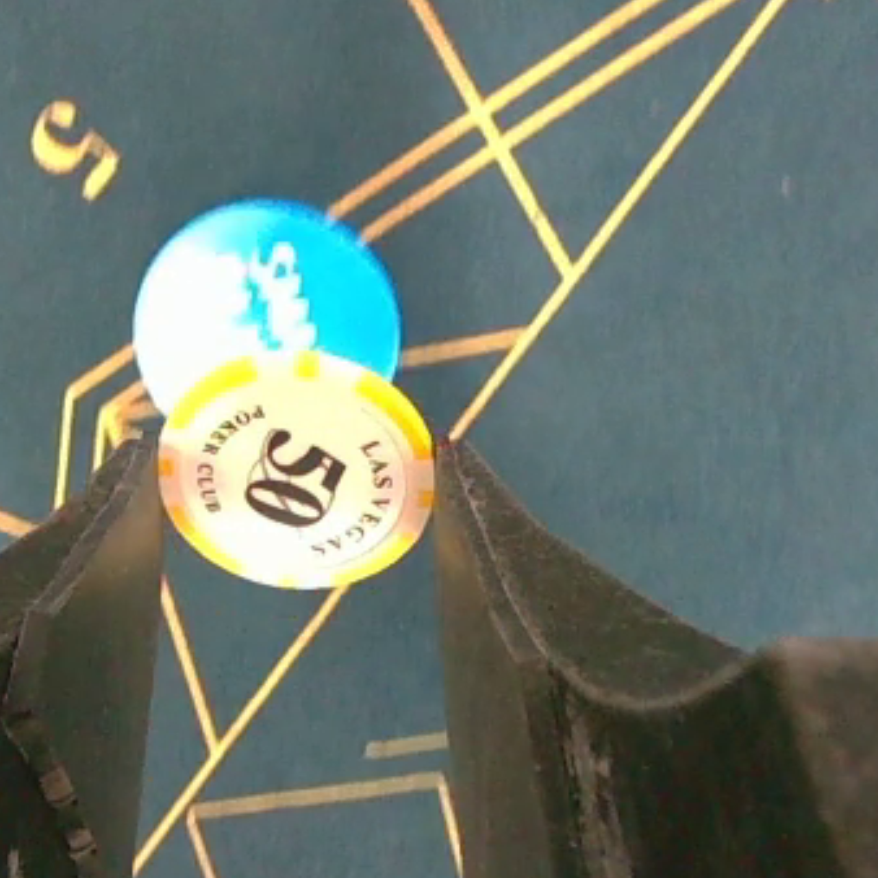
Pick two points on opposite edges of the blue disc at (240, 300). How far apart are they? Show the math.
True size ~ 4.8 cm
Endpoints: (135, 316), (389, 278)
Size in the image = sqrt((389 - 135)**2 + (316 - 278)**2) = 257 px
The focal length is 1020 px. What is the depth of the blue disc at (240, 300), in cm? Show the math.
Depth = focal length * true size / size in the image = 1020 * 4.8 / 257 = 19.1 cm
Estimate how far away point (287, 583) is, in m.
0.152
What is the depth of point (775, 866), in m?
0.034
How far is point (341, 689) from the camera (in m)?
0.222
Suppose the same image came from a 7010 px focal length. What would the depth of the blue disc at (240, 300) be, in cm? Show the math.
Depth = focal length * true size / size in the image = 7010 * 4.8 / 257 = 130.9 cm
